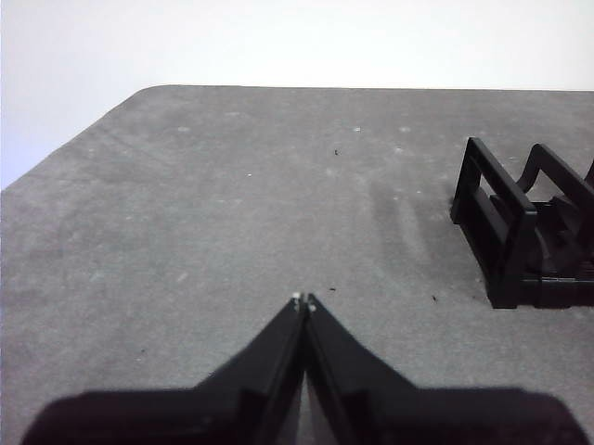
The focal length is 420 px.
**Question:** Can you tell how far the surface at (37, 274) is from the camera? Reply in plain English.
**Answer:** 321 millimetres, roughly.

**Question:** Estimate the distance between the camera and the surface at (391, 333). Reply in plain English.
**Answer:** About 276 millimetres from the camera.

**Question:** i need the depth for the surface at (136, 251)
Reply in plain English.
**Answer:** I'd say 345 millimetres.

